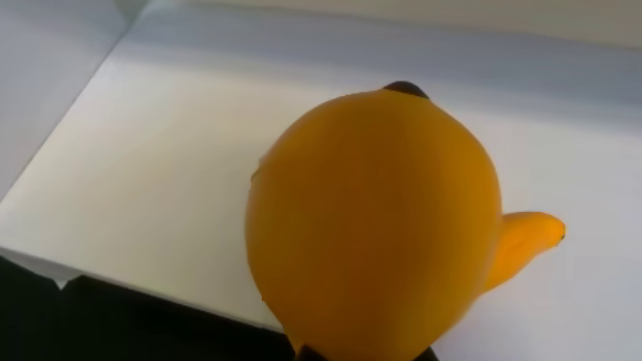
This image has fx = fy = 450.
<question>From this vantage point, how far off is point (210, 283)? Use a full sentence.</question>
<answer>From the viewpoint of this photo, point (210, 283) is 209mm away.</answer>
<question>What's the as-the-crow-flies distance from point (552, 308) to point (32, 289)? Use a full sentence.</question>
<answer>The straight-line distance between point (552, 308) and point (32, 289) is 343mm.</answer>
<question>What is the depth separation between point (552, 308) and point (585, 166), the farther of the two? Use a full sentence.</question>
<answer>Relative to point (552, 308), point (585, 166) is further back by 32mm.</answer>
<question>From the camera, how far is point (252, 49)? Use a full sentence.</question>
<answer>The z-distance from the camera to point (252, 49) is 292mm.</answer>
<question>Find the real distance, not the image one, between point (557, 38) and point (210, 283). Use a full sentence.</question>
<answer>A string stretched from point (557, 38) to point (210, 283) would measure 230mm.</answer>
<question>Which one is more in the foreground, point (32, 289) or point (557, 38)? Use a full sentence.</question>
<answer>Weighing point (32, 289) against point (557, 38) for camera distance, the nearer is point (557, 38).</answer>
